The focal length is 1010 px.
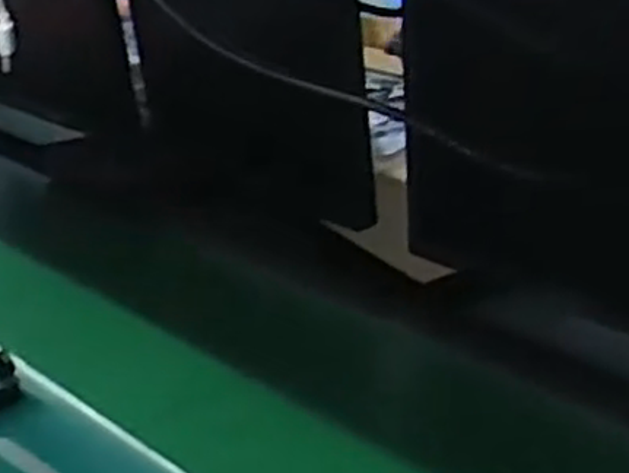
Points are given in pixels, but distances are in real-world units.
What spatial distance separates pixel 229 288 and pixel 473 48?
0.54 meters

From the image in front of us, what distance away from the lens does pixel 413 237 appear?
101.0cm

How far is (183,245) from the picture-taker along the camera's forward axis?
1349mm

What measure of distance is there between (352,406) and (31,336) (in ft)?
1.19

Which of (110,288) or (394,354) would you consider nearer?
(394,354)

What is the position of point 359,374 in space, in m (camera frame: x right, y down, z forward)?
(0.051, 0.155, 1.126)

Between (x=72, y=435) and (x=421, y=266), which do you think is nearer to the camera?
(x=72, y=435)

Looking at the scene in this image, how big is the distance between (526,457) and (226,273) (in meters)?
0.48

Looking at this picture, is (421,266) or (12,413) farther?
(421,266)

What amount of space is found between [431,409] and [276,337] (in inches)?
10.10

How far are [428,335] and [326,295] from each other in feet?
0.60

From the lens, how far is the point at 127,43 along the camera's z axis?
1335 millimetres

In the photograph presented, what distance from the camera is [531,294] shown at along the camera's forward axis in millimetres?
936

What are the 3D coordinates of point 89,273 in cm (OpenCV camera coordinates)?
(-31.4, 5.3, 144.4)

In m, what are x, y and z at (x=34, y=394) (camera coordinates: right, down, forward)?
(-0.226, 0.128, 0.827)

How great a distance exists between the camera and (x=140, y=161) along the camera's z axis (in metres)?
1.38

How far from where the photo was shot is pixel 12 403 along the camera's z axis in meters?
0.83

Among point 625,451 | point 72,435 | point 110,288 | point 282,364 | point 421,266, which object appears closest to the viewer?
point 72,435

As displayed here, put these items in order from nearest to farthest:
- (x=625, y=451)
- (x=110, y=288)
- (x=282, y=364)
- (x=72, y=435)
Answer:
(x=72, y=435) → (x=625, y=451) → (x=282, y=364) → (x=110, y=288)

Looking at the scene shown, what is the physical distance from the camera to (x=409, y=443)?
1091 mm

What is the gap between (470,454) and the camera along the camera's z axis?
3.422ft

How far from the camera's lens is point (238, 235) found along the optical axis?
4.218ft

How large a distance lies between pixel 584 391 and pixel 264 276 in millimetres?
465
